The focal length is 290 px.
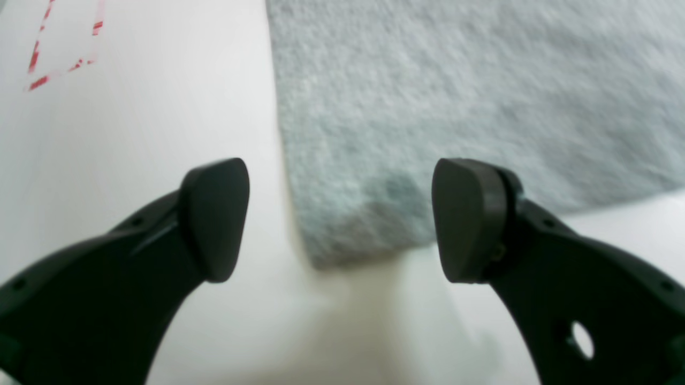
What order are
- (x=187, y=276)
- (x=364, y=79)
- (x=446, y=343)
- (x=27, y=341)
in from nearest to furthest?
(x=27, y=341), (x=187, y=276), (x=446, y=343), (x=364, y=79)

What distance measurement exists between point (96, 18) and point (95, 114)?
3.93 inches

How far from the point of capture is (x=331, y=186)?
5.95 inches

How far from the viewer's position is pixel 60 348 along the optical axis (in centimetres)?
4.9

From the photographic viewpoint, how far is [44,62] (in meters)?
0.234

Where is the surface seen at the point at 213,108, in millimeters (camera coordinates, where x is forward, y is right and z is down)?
(181, -84, -54)

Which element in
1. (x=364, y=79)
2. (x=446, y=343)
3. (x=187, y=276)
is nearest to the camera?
(x=187, y=276)

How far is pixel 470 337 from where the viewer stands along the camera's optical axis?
11.8cm

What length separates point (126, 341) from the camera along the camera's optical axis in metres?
0.061

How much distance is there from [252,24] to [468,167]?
0.187m

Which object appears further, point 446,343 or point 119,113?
point 119,113

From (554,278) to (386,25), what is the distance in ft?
0.539

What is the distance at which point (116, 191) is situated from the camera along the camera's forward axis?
17.9cm

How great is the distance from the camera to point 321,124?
16.4 centimetres

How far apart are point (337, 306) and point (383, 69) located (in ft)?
0.422

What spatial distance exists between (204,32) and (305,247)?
0.564ft

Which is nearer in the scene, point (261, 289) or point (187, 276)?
point (187, 276)

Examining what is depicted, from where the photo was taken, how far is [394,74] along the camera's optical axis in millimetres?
163

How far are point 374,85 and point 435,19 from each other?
0.172 feet

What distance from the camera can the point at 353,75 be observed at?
168 millimetres

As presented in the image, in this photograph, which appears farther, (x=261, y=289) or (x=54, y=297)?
(x=261, y=289)

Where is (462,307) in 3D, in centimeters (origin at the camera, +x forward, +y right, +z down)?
(12.2, 4.8, 4.7)

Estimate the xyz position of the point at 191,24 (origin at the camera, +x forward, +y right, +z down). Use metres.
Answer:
(0.209, -0.114, -0.124)
